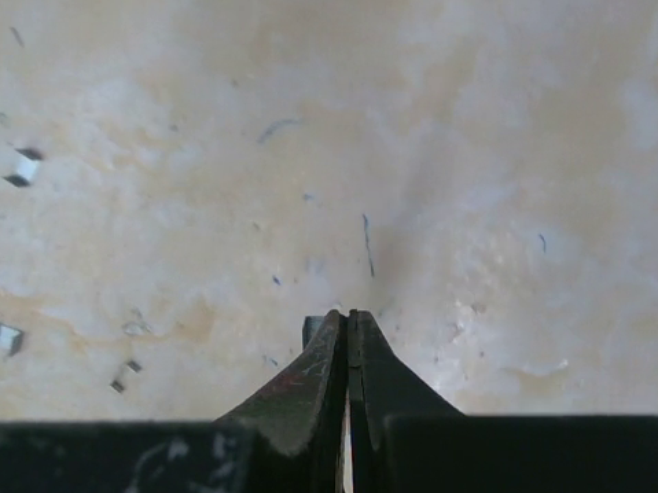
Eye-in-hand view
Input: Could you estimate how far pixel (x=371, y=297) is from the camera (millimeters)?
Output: Around 210 millimeters.
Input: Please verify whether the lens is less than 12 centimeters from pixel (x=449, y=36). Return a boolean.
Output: False
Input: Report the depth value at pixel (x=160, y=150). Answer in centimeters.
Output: Around 20.8 centimeters.
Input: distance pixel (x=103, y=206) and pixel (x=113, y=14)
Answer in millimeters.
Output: Around 71 millimeters.
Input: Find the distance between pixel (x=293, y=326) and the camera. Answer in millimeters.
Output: Around 217 millimeters.
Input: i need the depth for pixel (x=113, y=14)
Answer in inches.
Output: Around 7.9 inches.
